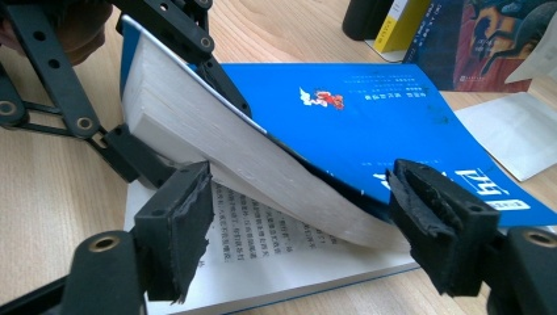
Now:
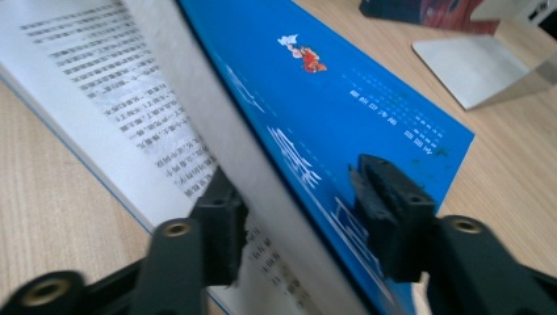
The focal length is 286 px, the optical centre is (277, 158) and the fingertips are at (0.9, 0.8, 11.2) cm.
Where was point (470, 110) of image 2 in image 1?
[525, 181]
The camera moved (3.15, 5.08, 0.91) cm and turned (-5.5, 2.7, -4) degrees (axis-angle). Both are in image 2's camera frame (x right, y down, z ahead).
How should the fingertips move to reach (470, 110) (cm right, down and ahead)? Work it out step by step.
In image 1: (525, 181)
Lens distortion: small
With the camera's turn undone = (525, 181) rotated by (5.5, -2.7, 4) degrees = (500, 169)
Parallax in y = 169 - 110 = 59 px
Pixels from centre = 169 - 158 = 11 px
Depth = (focal length * move down - pixels from centre * move ahead) / parallax = (286 * 5.08 - 11 * 0.91) / 59 = (1452.88 - 10.01) / 59 = 1442.87 / 59 = 24.5 cm
Right of the camera: about 16.8 cm
Down from the camera: about -4.1 cm
From the fingertips = (right, down, depth) - fingertips = (16.8, -4.1, 24.5) - (0.9, 0.8, 11.2) = (15.9, -4.9, 13.3) cm
If I closed now, would that point be between the fingertips? no
